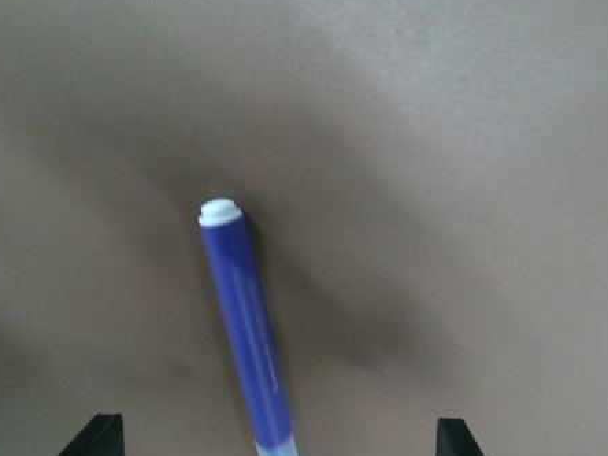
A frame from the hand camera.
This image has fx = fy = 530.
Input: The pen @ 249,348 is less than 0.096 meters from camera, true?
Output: No
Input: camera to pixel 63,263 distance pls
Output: I'd say 0.194 meters.
